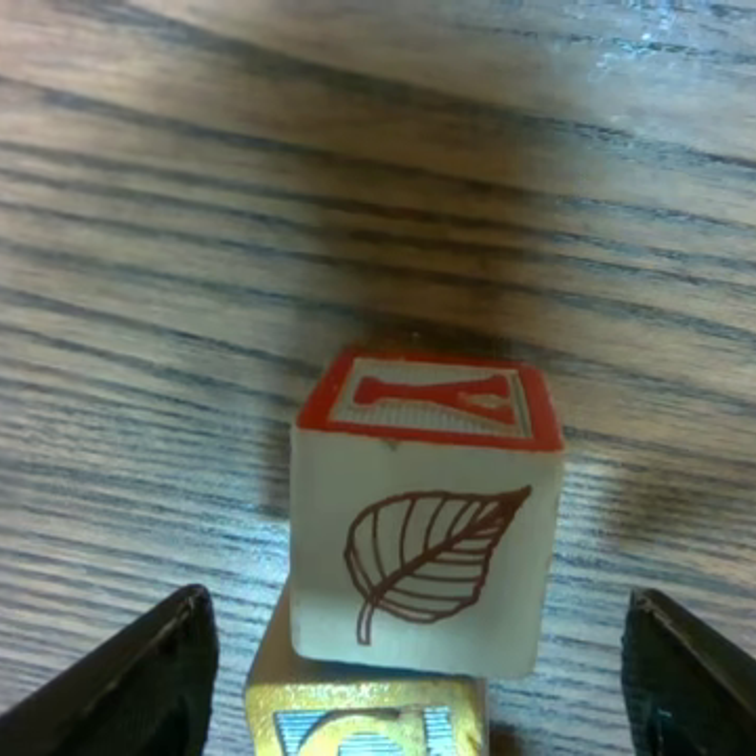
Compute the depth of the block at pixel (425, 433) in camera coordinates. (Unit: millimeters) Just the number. 73
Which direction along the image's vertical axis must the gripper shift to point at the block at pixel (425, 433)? up
